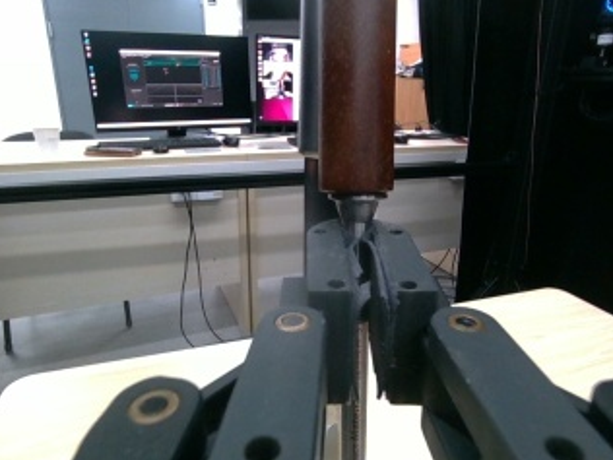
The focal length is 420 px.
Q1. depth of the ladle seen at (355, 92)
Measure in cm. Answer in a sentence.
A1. The depth of the ladle seen at (355, 92) is 10 cm.

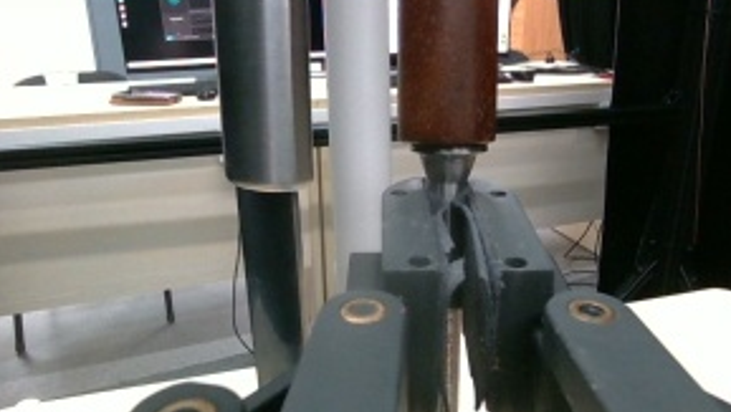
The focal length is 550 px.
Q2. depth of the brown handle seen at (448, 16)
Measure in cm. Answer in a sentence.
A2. The depth of the brown handle seen at (448, 16) is 10 cm.

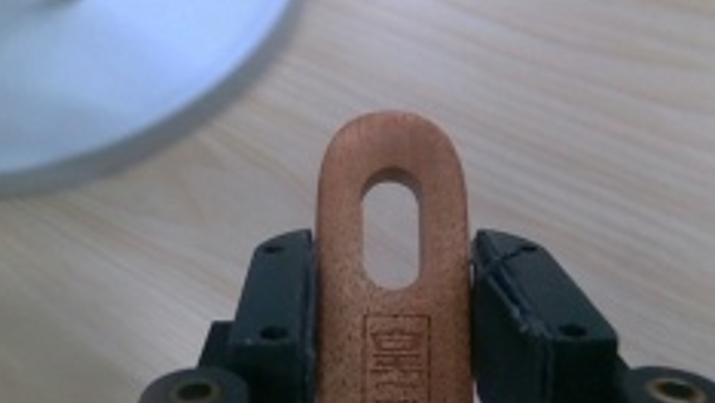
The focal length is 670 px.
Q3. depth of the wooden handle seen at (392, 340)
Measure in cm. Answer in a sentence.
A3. The depth of the wooden handle seen at (392, 340) is 9 cm.

